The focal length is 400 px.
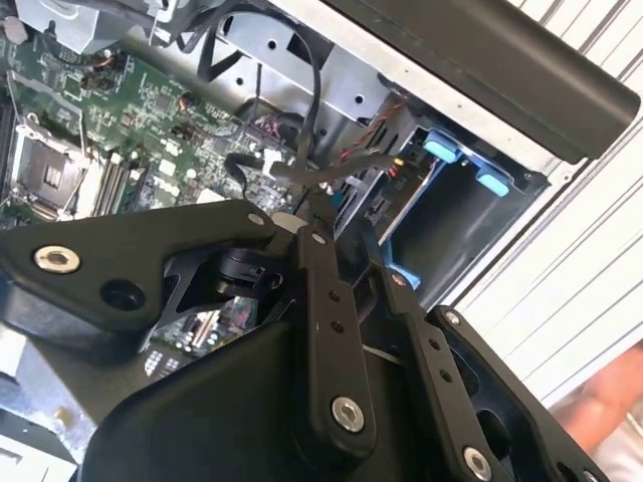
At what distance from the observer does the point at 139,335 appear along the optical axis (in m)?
0.07

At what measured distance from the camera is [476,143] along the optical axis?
7.48 inches

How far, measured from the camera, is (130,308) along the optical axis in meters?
0.07

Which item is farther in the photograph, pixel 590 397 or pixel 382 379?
pixel 590 397

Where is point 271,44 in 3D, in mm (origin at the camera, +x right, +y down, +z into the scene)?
(-29, -117, 236)

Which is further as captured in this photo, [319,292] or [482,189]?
[482,189]

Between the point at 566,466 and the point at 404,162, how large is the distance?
14.8 cm

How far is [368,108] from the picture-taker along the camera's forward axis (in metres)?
0.24

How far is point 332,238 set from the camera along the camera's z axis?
0.12 meters

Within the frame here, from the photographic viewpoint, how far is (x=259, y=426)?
0.06 meters

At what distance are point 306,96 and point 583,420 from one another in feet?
2.01

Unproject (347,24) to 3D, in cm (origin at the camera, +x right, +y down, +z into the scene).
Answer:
(1.1, -8.9, 16.3)

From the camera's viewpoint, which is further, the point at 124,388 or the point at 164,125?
the point at 164,125

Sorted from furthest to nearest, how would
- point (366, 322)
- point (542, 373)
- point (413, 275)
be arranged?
1. point (542, 373)
2. point (413, 275)
3. point (366, 322)

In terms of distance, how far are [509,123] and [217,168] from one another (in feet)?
0.83

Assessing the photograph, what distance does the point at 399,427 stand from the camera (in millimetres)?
75

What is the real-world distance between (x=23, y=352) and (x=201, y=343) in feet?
1.30

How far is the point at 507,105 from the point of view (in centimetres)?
17.0

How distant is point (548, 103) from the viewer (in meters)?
0.17

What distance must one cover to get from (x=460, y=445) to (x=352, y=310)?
0.03m

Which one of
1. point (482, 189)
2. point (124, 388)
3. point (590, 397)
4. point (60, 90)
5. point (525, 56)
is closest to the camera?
point (124, 388)

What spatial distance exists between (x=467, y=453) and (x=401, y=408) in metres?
0.02

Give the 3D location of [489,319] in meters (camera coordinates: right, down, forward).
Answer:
(0.184, 0.086, 0.430)
